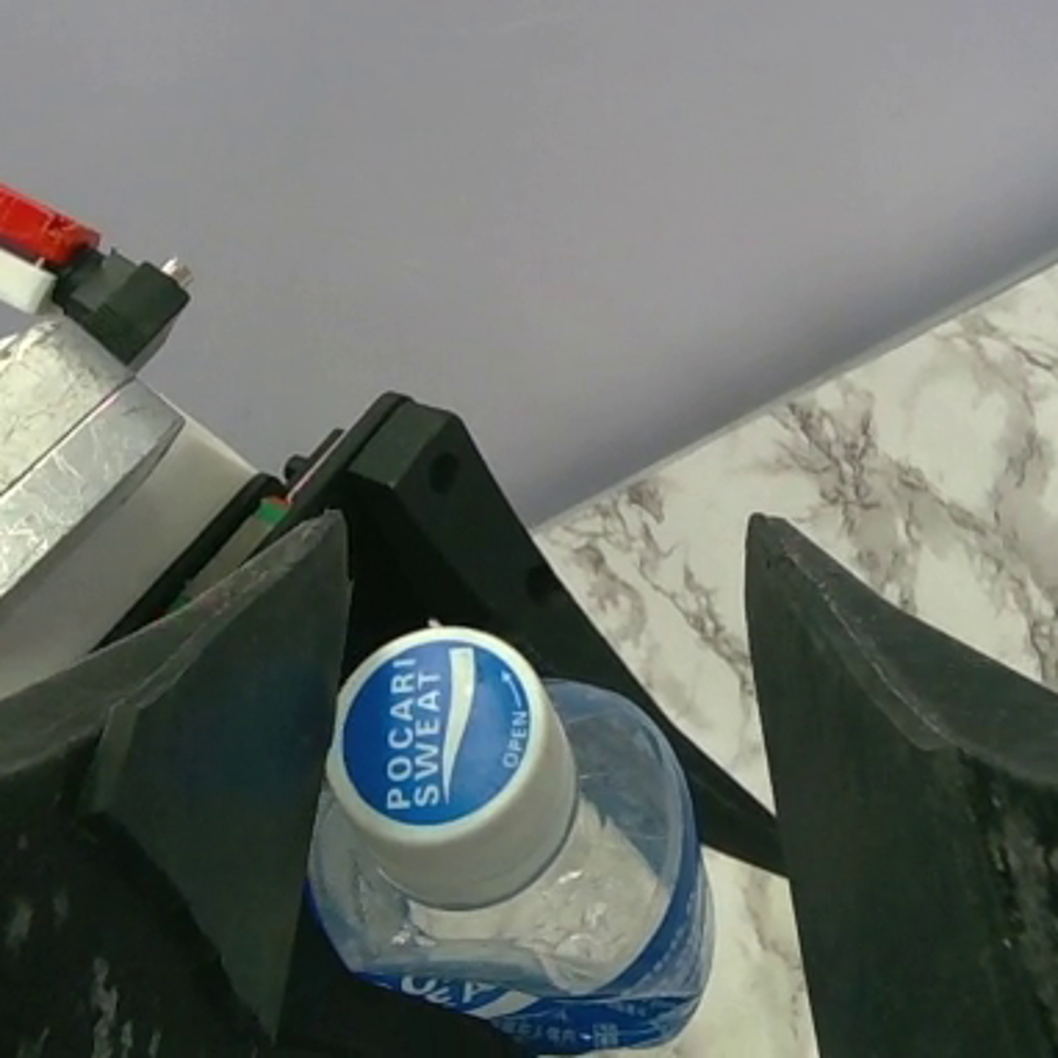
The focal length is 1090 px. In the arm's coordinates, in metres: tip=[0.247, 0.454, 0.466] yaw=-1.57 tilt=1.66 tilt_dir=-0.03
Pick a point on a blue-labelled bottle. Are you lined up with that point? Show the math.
Blue-labelled bottle: pixel (505, 851)
Going straight down, the gripper lands at: (639, 729)
Offset right in the picture ≈ -0.011 m
Offset up in the picture ≈ -0.033 m
Picture right, in the arm's axes = (cos(yaw), sin(yaw)) = (cos(-1.57), sin(-1.57)) = (0.001, -1.000)
Picture up, in the arm's axes = (-sin(yaw), cos(yaw)) = (1.000, 0.001)
Move = offset right × picture right + offset up × picture up = -0.011 × (0.001, -1.000) + (-0.033) × (1.000, 0.001) = (-0.033, 0.011) m
New position = tip + move = (0.247, 0.454) + (-0.033, 0.011) = (0.214, 0.465) m
Distance to move = √((-0.033)² + 0.011²) = 0.035 m
Lined up (within 0.02 m)? 0.035 ≥ 0.02, so no
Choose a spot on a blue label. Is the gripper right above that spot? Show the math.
Blue label: pixel (438, 727)
Going straight down, the gripper lands at: (639, 729)
Offset right in the picture ≈ -0.016 m
Offset up in the picture ≈ -0.021 m
Picture right, in the arm's axes = (cos(yaw), sin(yaw)) = (cos(-1.57), sin(-1.57)) = (0.001, -1.000)
Picture up, in the arm's axes = (-sin(yaw), cos(yaw)) = (1.000, 0.001)
Move = offset right × picture right + offset up × picture up = -0.016 × (0.001, -1.000) + (-0.021) × (1.000, 0.001) = (-0.021, 0.016) m
New position = tip + move = (0.247, 0.454) + (-0.021, 0.016) = (0.226, 0.470) m
Distance to move = √((-0.021)² + 0.016²) = 0.026 m
Lined up (within 0.02 m)? 0.026 ≥ 0.02, so no
